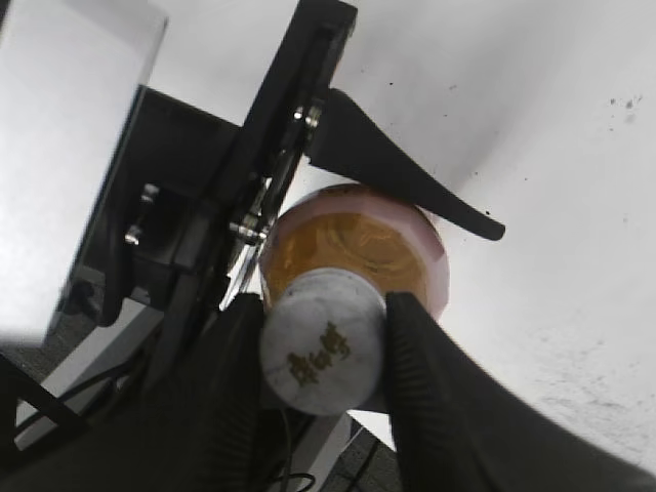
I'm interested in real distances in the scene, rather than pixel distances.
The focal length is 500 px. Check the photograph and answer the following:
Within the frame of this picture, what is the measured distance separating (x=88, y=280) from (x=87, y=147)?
9.3cm

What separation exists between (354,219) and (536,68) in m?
0.208

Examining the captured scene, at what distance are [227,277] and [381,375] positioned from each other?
7.5cm

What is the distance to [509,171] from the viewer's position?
307 mm

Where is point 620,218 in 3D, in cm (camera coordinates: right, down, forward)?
(17.3, -0.5, 30.2)

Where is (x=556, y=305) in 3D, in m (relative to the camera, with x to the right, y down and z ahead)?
(0.140, 0.049, 0.316)

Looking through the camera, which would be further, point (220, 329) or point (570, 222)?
point (570, 222)

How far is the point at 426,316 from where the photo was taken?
104 millimetres

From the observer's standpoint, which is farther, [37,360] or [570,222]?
[37,360]

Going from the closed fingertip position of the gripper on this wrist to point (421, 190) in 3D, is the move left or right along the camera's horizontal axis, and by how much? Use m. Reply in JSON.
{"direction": "right", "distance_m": 0.029}

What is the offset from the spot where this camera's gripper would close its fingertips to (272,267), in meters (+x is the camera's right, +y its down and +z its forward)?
(-0.017, -0.013, 0.032)

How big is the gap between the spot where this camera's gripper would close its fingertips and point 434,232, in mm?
56

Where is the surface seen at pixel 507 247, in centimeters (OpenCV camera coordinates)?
(11.0, 1.3, 31.4)

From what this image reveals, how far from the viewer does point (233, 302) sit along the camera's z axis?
11.1 cm

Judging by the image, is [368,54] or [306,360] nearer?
[306,360]

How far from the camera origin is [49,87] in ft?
0.257

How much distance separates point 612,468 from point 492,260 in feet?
0.877

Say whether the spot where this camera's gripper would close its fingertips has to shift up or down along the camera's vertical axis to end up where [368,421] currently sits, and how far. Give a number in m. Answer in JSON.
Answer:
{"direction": "down", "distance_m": 0.108}

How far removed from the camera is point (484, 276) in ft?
1.048

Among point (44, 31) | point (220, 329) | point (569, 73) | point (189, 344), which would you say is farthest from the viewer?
point (569, 73)

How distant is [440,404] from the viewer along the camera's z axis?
7.5 centimetres

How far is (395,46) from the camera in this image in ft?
1.000

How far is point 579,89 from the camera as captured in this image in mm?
294

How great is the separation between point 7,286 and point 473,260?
275 millimetres

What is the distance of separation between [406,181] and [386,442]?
0.827 ft

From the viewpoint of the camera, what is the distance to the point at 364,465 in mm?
1070

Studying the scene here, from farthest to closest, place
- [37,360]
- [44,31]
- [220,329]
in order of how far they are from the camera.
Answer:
1. [37,360]
2. [220,329]
3. [44,31]
